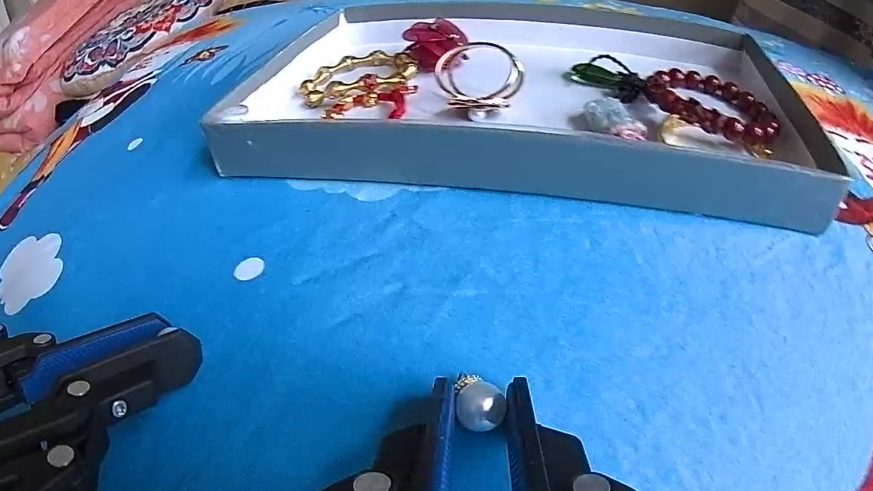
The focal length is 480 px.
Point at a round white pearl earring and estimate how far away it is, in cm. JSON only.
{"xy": [480, 408], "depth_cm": 11.8}
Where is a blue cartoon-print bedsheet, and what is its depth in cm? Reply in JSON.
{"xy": [551, 310], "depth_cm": 15.2}
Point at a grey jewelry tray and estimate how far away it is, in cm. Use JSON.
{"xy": [513, 164], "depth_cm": 17.7}
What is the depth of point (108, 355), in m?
0.10
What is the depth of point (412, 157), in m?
0.18
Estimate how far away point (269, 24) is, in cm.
36.3
